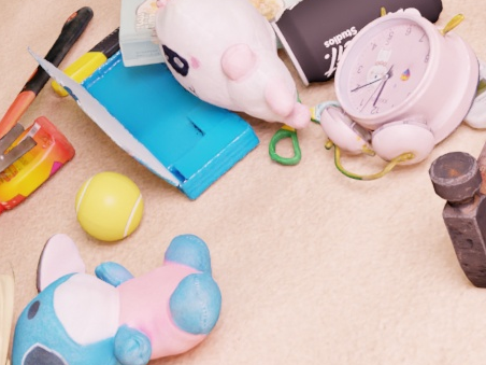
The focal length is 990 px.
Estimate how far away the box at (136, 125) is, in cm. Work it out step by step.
Opposite edges: (41, 62), (213, 182)
Real size ~ 21.3 cm
Apparent size = sqrt((213 - 41)**2 + (182 - 62)**2) = 210 px
Depth = focal length * real size / apparent size = 990 * 21.3 / 210 = 100.4 cm
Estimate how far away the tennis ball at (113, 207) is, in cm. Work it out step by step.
Opposite edges: (108, 171), (108, 242)
Real size ~ 6.7 cm
Apparent size = 242 - 171 = 71 px
Depth = focal length * real size / apparent size = 990 * 6.7 / 71 = 93.4 cm
